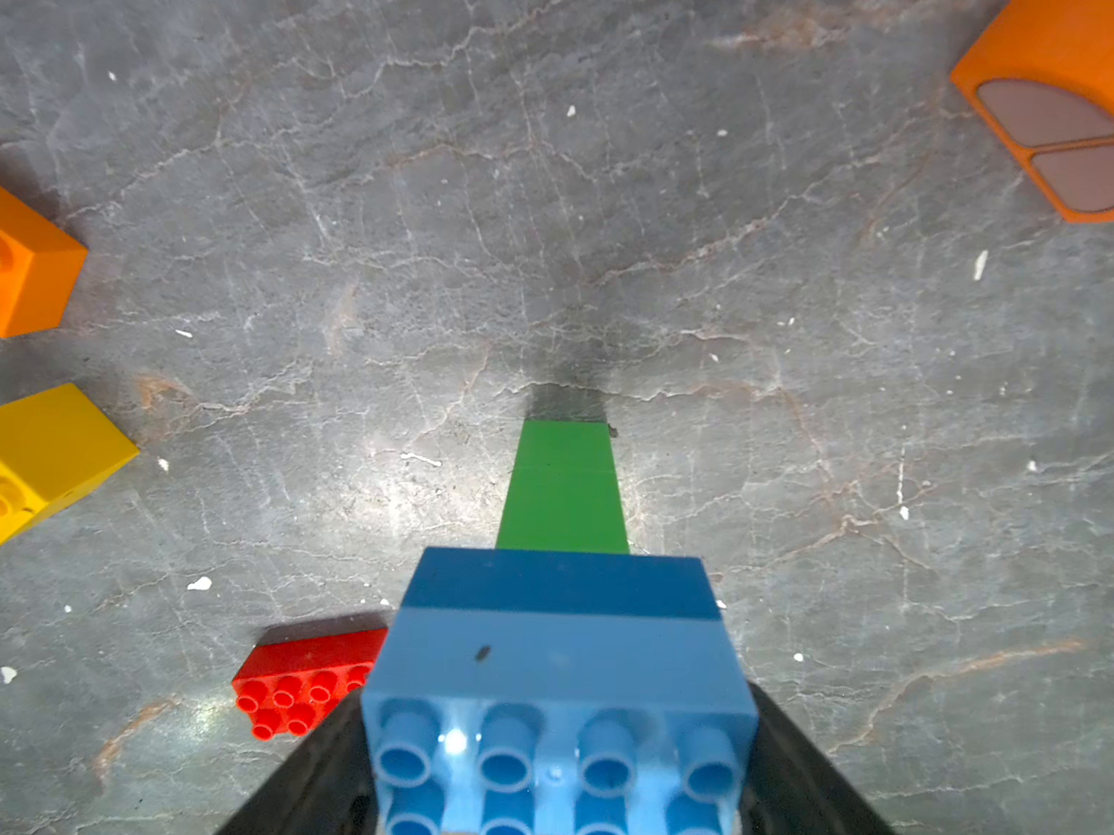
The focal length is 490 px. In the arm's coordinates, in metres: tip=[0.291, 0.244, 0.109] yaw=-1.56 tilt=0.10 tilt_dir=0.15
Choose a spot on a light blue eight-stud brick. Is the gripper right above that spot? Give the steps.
Light blue eight-stud brick: pixel (551, 760)
Where the gripper would land: (559, 710)
Gap right in the image ≈ -0.001 m
Gap up in the image ≈ 0.006 m, after correcting for the viewing angle (in raw pixels, the point is below the landing spot)
Image right, in the arm's axes = (cos(yaw), sin(yaw)) = (cos(-1.56), sin(-1.56)) = (0.011, -1.000)
Image up, in the arm's axes = (-sin(yaw), cos(yaw)) = (1.000, 0.011)
Move = gap right × image right + gap up × image up = -0.001 × (0.011, -1.000) + 0.006 × (1.000, 0.011) = (0.006, 0.001) m
New position = tip + move = (0.291, 0.244) + (0.006, 0.001) = (0.297, 0.245) m
Length of the move = √(0.006² + 0.001²) = 0.006 m
Lined up (within 0.02 m)? 0.006 < 0.02, so yes
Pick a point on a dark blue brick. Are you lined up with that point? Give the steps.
Dark blue brick: pixel (559, 582)
Where the gripper would land: (559, 710)
Gap right in the image ≈ 0.000 m
Gap up in the image ≈ 0.019 m
Image right, in the arm's axes = (cos(yaw), sin(yaw)) = (cos(-1.56), sin(-1.56)) = (0.011, -1.000)
Image up, in the arm's axes = (-sin(yaw), cos(yaw)) = (1.000, 0.011)
Move = gap right × image right + gap up × image up = 0.000 × (0.011, -1.000) + 0.019 × (1.000, 0.011) = (0.019, 0.000) m
New position = tip + move = (0.291, 0.244) + (0.019, 0.000) = (0.310, 0.244) m
Length of the move = √(0.019² + 0.000²) = 0.019 m
Lined up (within 0.02 m)? 0.019 < 0.02, so yes
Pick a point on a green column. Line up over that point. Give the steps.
Green column: pixel (564, 489)
Where the gripper would land: (559, 710)
Gap right in the image ≈ 0.001 m
Gap up in the image ≈ 0.017 m
Image right, in the arm's axes = (cos(yaw), sin(yaw)) = (cos(-1.56), sin(-1.56)) = (0.011, -1.000)
Image up, in the arm's axes = (-sin(yaw), cos(yaw)) = (1.000, 0.011)
Move = gap right × image right + gap up × image up = 0.001 × (0.011, -1.000) + 0.017 × (1.000, 0.011) = (0.017, -0.001) m
New position = tip + move = (0.291, 0.244) + (0.017, -0.001) = (0.308, 0.243) m
Length of the move = √(0.017² + (-0.001)²) = 0.017 m
Lined up before the move (within 0.02 m)? 0.017 < 0.02, so yes
